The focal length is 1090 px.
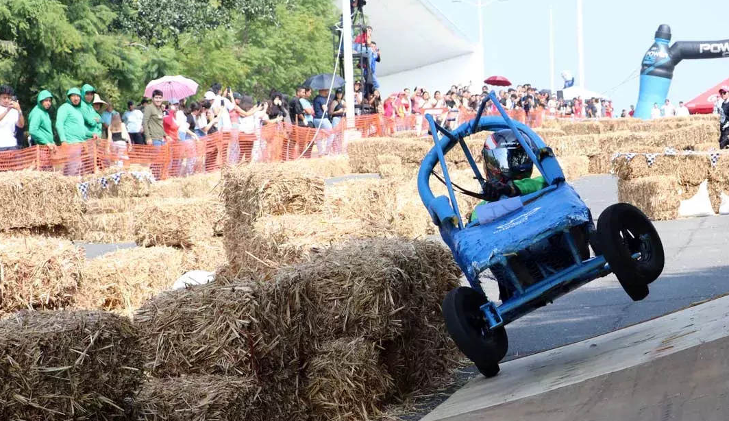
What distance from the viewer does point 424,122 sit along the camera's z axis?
35243 millimetres

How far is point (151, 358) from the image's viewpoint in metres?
6.25

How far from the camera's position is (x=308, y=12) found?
63141mm

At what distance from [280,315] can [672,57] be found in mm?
52341

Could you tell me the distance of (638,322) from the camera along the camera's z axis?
8.00m

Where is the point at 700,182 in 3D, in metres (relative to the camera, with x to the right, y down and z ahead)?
(5.89, -0.50, 18.86)

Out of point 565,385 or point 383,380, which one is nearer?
point 565,385

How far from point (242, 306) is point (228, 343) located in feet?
0.73

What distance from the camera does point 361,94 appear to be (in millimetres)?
35283

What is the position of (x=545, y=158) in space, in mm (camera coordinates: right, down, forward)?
(1291, -369, 7708)

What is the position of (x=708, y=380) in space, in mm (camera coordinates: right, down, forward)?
(1708, 845, 5338)

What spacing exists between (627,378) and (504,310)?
1525mm

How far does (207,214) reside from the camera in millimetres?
13251

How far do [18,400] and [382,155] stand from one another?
22008 millimetres

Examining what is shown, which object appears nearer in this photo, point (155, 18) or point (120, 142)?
point (120, 142)

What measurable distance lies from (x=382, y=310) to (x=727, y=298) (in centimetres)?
227

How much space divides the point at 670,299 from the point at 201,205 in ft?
19.3

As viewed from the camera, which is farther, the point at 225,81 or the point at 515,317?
the point at 225,81

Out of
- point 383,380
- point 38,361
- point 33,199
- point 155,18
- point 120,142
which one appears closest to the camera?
point 38,361

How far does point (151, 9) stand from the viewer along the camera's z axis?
127ft

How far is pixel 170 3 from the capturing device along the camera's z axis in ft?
128

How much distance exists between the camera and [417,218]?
16185mm

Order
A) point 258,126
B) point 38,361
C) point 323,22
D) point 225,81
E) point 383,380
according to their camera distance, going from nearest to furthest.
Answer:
point 38,361
point 383,380
point 258,126
point 225,81
point 323,22
